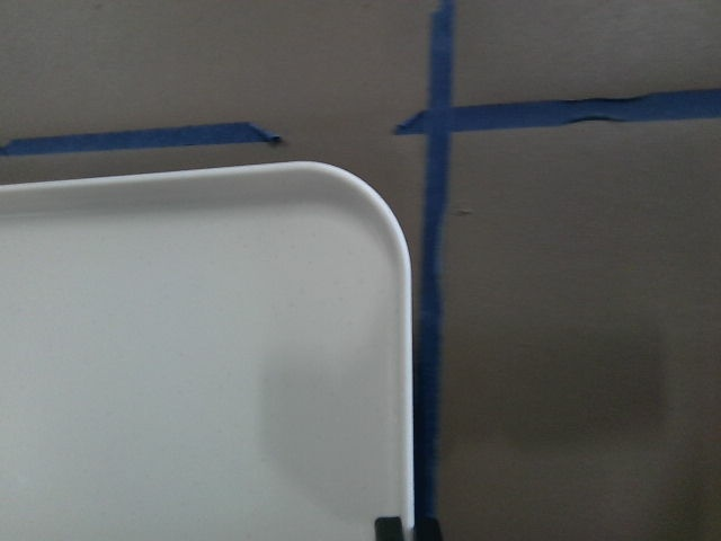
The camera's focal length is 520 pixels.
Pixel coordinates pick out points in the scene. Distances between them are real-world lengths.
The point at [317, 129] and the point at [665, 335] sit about 16 centimetres from each other.
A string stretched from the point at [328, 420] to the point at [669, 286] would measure 13 centimetres.
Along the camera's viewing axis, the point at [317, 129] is 23 centimetres out.
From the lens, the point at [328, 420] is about 18 centimetres away.
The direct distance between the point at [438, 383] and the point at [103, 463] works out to 14 centimetres.
